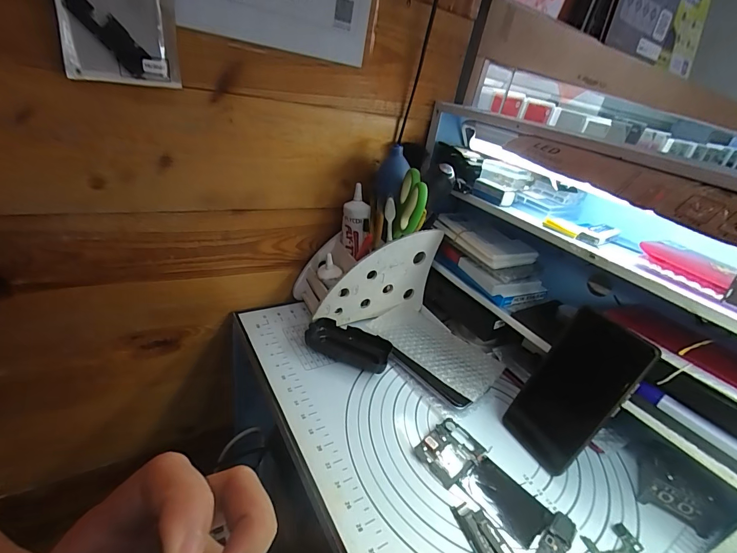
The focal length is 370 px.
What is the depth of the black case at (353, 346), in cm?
47.3
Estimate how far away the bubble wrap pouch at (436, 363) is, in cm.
49.2
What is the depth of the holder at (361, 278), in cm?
53.9
